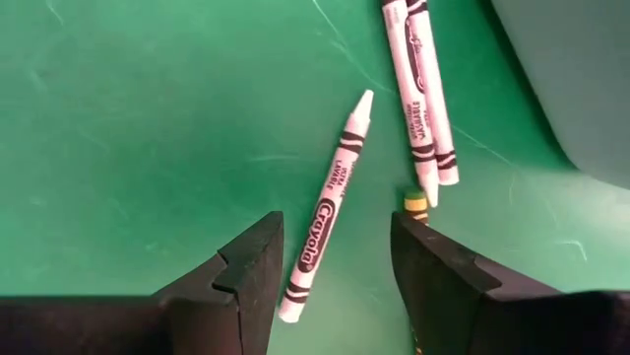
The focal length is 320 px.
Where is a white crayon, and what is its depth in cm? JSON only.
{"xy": [357, 124], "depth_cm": 12.0}
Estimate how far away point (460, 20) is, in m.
0.131
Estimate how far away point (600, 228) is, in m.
0.162
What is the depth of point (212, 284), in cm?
6.1
